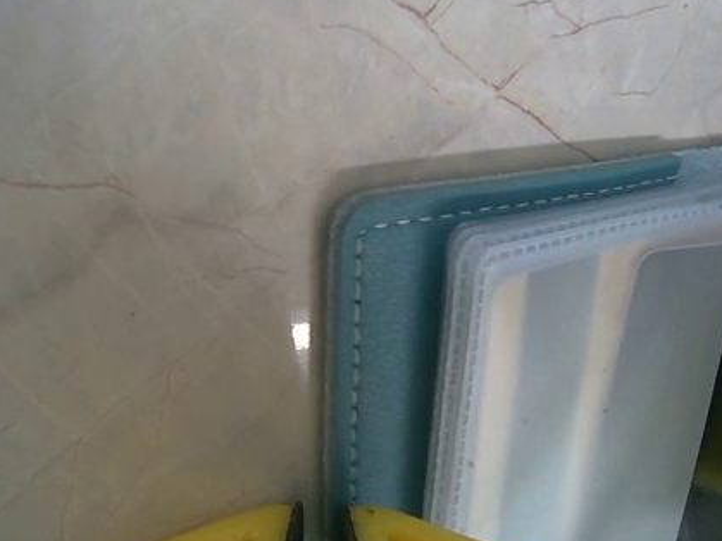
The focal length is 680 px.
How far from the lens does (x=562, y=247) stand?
0.281ft

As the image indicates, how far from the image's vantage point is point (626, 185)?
102 millimetres

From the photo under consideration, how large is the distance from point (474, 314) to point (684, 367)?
49 mm

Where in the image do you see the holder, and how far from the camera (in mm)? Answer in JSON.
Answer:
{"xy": [379, 354], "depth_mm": 84}

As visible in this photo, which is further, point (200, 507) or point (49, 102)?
point (200, 507)

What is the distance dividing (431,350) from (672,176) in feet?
0.166

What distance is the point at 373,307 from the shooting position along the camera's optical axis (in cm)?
8.2

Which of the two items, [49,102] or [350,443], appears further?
[350,443]

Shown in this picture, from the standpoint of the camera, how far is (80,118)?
0.061 m

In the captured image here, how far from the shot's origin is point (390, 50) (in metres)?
0.076

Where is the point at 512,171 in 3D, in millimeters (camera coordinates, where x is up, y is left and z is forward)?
(13, -20, 91)

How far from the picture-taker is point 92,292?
0.067 metres

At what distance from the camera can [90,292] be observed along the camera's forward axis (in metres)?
0.067

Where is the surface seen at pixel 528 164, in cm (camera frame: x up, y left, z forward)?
(1.4, -2.2, 9.3)

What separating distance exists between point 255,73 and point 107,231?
22mm

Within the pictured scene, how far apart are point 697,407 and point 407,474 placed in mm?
54

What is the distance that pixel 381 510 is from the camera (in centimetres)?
8.5
